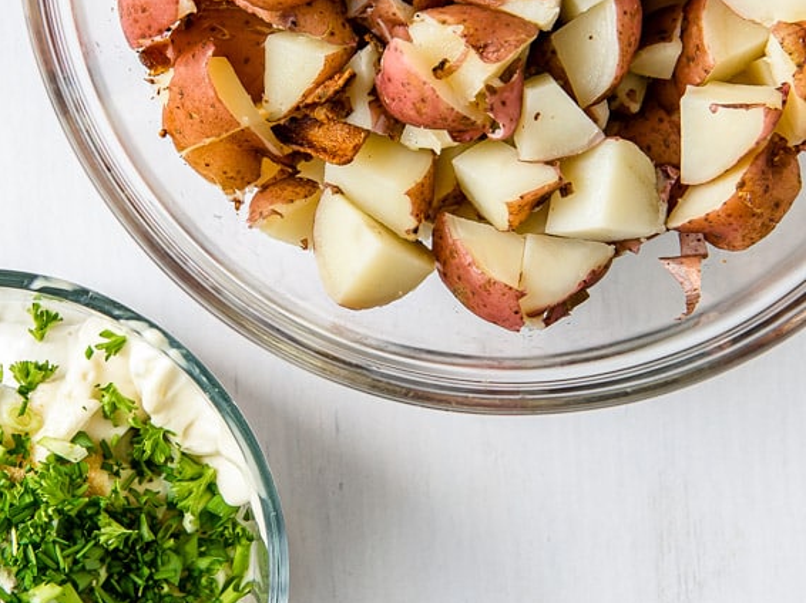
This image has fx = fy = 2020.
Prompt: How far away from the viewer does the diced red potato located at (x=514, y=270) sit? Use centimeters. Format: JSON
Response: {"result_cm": 50.4}

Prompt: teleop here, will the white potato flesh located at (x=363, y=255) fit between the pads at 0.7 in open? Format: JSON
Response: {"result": false}

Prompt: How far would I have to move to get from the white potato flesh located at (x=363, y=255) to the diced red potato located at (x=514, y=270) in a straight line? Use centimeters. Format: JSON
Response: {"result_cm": 3.8}

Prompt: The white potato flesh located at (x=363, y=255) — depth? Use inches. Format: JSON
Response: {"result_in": 20.1}

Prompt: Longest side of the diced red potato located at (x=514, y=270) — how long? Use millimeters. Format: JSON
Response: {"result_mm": 41}

